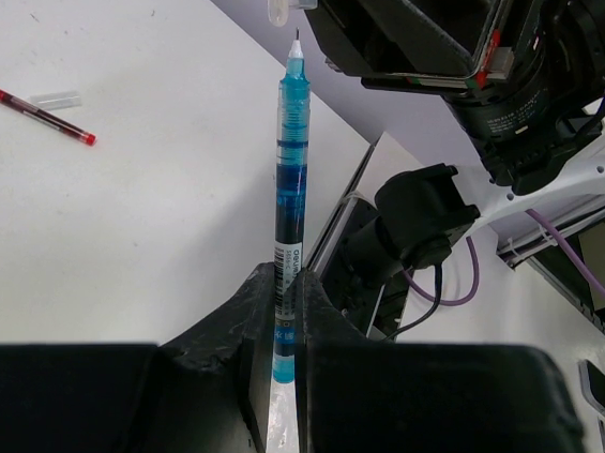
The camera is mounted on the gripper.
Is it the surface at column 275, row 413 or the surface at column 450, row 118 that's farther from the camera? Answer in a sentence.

Ranking the surface at column 275, row 413 and the surface at column 450, row 118 by depth, the farther comes out as the surface at column 450, row 118.

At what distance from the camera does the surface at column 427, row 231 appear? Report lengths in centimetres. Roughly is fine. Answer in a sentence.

The surface at column 427, row 231 sits 37 centimeters from the camera.

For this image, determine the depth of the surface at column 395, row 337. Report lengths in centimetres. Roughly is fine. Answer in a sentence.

The z-distance from the camera to the surface at column 395, row 337 is 47 centimeters.

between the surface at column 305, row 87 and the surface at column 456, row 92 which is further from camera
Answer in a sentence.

Between the surface at column 305, row 87 and the surface at column 456, row 92, the more distant from the lens is the surface at column 456, row 92.

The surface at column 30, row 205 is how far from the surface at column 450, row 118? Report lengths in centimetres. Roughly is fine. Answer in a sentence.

The surface at column 450, row 118 and the surface at column 30, row 205 sit about 57 centimeters from each other.

